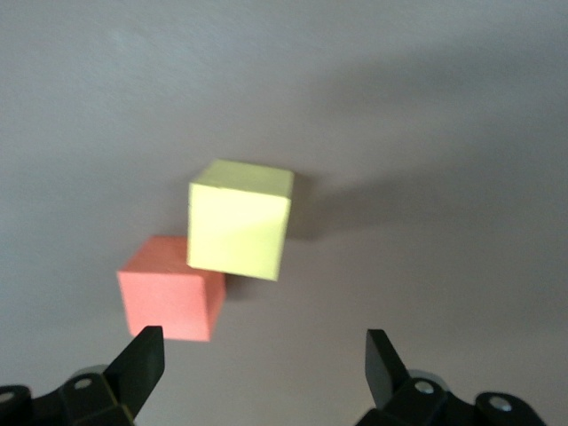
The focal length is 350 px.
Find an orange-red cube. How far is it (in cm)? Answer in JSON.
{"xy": [170, 287], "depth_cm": 24.6}
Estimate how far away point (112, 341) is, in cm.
34.7
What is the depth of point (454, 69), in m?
0.232
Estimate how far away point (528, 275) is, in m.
0.293
